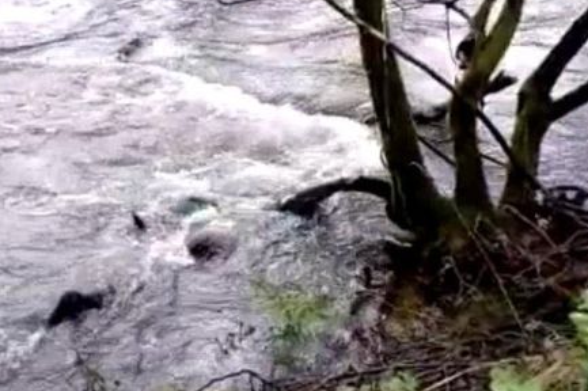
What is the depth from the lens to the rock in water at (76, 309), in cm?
509.4
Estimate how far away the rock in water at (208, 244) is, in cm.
566.8
